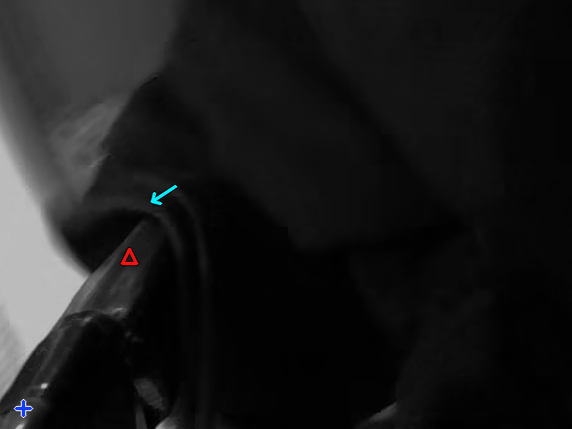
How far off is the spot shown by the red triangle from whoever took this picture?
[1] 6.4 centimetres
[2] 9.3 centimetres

1

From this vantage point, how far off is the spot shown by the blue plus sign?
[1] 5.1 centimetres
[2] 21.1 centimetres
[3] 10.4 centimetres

1

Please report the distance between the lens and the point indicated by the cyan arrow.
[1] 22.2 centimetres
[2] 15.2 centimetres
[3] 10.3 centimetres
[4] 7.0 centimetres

4

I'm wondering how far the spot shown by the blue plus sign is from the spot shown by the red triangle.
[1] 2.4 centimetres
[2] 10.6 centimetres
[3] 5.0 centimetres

1

